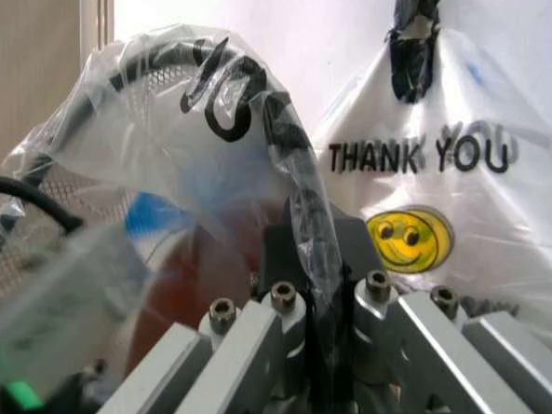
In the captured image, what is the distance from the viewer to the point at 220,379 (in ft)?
0.212

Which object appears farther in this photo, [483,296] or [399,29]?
[399,29]

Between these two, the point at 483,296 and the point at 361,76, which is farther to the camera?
the point at 361,76

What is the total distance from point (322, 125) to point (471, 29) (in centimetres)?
19.4

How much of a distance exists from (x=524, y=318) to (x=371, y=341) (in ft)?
0.987

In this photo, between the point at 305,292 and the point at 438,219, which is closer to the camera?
the point at 305,292

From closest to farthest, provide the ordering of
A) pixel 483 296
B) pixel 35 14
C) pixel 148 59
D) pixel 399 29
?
pixel 148 59 < pixel 483 296 < pixel 399 29 < pixel 35 14

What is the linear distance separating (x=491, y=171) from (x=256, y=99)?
300 mm

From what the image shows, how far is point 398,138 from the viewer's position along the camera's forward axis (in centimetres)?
41.1

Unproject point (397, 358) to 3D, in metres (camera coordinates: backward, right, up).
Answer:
(-0.085, 0.034, -0.032)

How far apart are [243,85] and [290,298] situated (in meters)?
0.073

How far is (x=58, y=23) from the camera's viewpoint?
1707 mm

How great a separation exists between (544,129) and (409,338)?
14.28 inches

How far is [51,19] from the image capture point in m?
1.686

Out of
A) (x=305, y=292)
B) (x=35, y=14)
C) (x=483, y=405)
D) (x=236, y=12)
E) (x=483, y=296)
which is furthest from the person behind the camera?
(x=35, y=14)

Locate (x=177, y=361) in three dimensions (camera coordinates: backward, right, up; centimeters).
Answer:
(-7.0, -2.3, -2.7)

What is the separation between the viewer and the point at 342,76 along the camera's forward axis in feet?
1.498

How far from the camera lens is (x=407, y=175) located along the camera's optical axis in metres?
0.400

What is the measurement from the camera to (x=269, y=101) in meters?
0.122

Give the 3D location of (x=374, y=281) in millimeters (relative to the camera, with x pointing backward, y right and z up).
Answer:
(-94, 31, -17)

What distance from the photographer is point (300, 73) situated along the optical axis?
501mm

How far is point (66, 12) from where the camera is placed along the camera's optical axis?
1.768m

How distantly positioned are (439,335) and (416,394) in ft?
0.046
